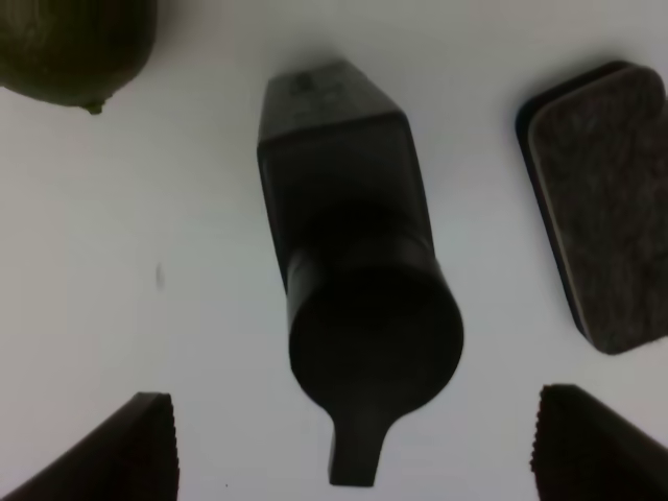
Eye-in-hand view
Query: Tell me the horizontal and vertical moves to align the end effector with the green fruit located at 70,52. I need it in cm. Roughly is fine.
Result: left: 7 and up: 6
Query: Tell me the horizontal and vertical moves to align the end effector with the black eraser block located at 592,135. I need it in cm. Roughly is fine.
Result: right: 9 and up: 2
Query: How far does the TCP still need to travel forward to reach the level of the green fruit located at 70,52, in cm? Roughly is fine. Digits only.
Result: 7
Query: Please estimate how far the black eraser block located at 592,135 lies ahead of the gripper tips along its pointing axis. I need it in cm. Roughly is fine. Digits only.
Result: 13
